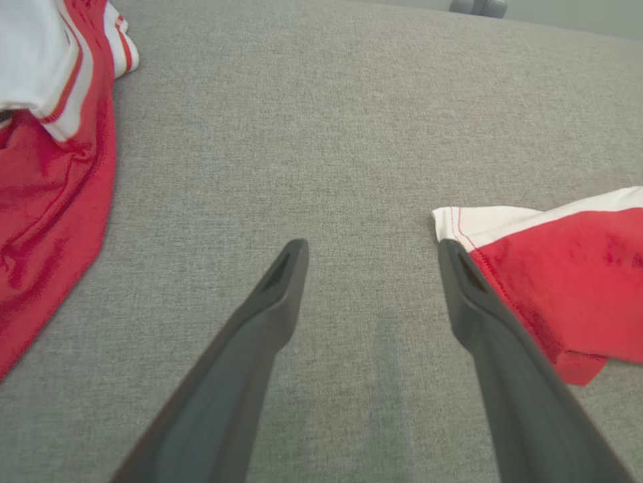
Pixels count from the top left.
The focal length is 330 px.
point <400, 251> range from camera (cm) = 17.4
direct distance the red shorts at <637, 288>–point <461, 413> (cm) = 10.6
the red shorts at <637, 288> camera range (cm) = 13.9
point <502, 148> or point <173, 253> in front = point <173, 253>
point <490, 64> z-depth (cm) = 24.5
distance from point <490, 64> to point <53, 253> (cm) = 31.1
